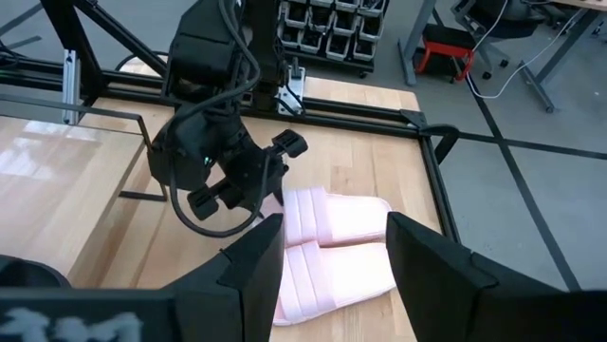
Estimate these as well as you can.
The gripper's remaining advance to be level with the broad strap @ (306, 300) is 22 cm.
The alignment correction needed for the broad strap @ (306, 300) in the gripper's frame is 1 cm to the left and 24 cm down.
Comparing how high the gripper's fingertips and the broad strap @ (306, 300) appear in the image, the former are higher.
